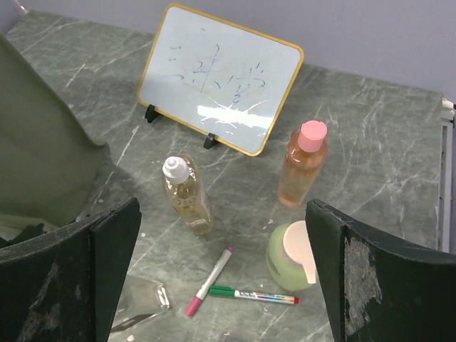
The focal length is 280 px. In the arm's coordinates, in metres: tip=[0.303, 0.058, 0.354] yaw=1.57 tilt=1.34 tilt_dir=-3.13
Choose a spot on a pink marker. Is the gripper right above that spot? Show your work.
Pink marker: at (210, 282)
Where the gripper would land: (244, 272)
Gap right in the image ≈ -0.055 m
Gap up in the image ≈ -0.017 m
Image right, in the arm's axes = (cos(yaw), sin(yaw)) = (cos(1.57), sin(1.57)) = (0.001, 1.000)
Image up, in the arm's axes = (-sin(yaw), cos(yaw)) = (-1.000, 0.001)
Move = gap right × image right + gap up × image up = -0.055 × (0.001, 1.000) + (-0.017) × (-1.000, 0.001) = (0.017, -0.055) m
New position = tip + move = (0.303, 0.058) + (0.017, -0.055) = (0.320, 0.003) m
Distance to move = √(0.017² + (-0.055)²) = 0.058 m
Lined up (within 0.02 m)? 0.058 ≥ 0.02, so no
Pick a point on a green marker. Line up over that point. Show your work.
Green marker: at (253, 294)
Where the gripper would land: (244, 272)
Gap right in the image ≈ 0.013 m
Gap up in the image ≈ -0.034 m
Image right, in the arm's axes = (cos(yaw), sin(yaw)) = (cos(1.57), sin(1.57)) = (0.001, 1.000)
Image up, in the arm's axes = (-sin(yaw), cos(yaw)) = (-1.000, 0.001)
Move = gap right × image right + gap up × image up = 0.013 × (0.001, 1.000) + (-0.034) × (-1.000, 0.001) = (0.034, 0.013) m
New position = tip + move = (0.303, 0.058) + (0.034, 0.013) = (0.337, 0.071) m
Distance to move = √(0.034² + 0.013²) = 0.036 m
Lined up before moving (within 0.02 m)? 0.036 ≥ 0.02, so no
